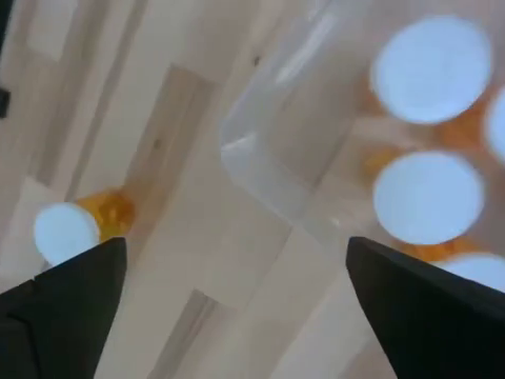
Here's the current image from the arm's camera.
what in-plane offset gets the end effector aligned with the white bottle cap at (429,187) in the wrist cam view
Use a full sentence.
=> Depth aside, aligning with the white bottle cap at (429,187) needs a move of 0.093 m to the right and 0.002 m up.
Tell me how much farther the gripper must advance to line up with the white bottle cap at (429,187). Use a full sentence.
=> Projected onto the approach axis, the distance from the fingertips to the white bottle cap at (429,187) comes to 0.051 m.
